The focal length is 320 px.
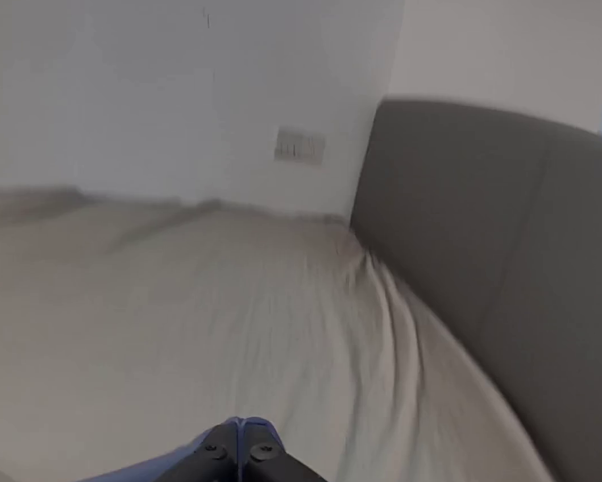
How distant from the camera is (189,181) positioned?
1.087 metres

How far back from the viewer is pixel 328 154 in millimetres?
1173

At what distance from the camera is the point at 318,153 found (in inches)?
45.84

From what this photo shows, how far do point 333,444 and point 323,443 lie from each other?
15 millimetres

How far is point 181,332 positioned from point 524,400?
61.4 cm

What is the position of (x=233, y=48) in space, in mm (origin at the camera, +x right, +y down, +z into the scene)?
(-196, -650, 950)

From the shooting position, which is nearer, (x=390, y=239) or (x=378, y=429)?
(x=378, y=429)

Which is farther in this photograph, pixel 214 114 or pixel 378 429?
pixel 214 114

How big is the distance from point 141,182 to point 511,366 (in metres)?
1.178

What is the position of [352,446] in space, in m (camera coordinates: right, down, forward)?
(0.076, 0.260, 0.358)

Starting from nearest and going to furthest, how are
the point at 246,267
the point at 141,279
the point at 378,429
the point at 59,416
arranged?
the point at 59,416
the point at 378,429
the point at 141,279
the point at 246,267

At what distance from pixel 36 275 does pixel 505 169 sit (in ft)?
3.201

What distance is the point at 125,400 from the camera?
0.330 m

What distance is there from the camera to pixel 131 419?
309mm

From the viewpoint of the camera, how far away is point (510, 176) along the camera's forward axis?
0.560 metres

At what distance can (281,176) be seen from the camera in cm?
116.5

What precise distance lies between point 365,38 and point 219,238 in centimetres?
88.2

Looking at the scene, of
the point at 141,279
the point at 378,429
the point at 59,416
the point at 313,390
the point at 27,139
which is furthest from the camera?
the point at 27,139

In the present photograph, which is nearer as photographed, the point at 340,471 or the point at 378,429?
the point at 340,471

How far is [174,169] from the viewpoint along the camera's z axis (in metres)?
1.056

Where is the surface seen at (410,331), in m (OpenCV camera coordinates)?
(0.240, 0.185, 0.654)

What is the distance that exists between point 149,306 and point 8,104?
3.357ft

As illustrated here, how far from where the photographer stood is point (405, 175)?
931 millimetres
